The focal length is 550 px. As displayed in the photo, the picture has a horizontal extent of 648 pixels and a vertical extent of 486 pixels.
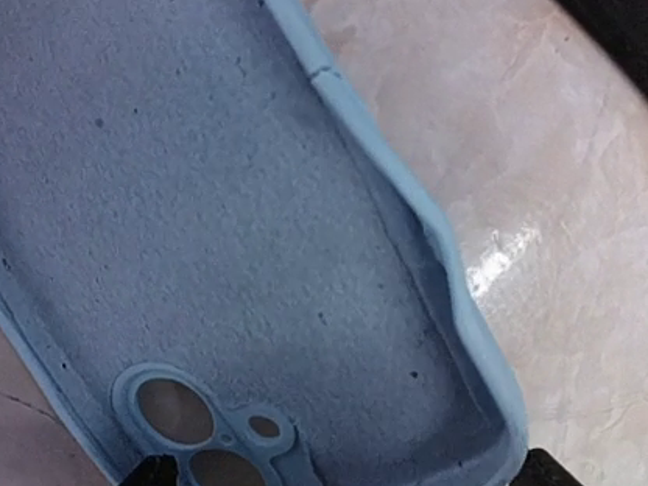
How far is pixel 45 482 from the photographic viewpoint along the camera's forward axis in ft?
0.332

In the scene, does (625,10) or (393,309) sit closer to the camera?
(393,309)

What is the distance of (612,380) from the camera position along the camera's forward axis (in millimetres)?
127

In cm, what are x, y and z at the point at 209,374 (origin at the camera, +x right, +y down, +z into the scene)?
(-2.1, 2.4, 9.7)

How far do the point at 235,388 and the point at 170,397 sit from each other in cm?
1.3

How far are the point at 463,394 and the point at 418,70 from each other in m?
0.067

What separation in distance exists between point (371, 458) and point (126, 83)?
0.080m

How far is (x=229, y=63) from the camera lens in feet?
0.283

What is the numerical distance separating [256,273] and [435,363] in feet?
0.113

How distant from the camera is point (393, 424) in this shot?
0.096 metres

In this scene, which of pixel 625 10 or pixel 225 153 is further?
pixel 625 10

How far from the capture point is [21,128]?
0.297 ft

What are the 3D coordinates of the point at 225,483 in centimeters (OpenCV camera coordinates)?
(-2.0, 4.8, 10.2)

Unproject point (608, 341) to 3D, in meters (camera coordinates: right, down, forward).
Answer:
(0.072, 0.026, 0.126)

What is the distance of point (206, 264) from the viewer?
0.093 meters

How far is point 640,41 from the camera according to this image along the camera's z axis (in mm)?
116

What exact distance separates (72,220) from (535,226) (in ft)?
0.320

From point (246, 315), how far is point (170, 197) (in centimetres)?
2.4

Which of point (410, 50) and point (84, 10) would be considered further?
point (410, 50)

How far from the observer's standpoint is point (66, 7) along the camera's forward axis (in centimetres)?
8.6

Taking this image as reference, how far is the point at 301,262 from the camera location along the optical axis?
0.092 meters
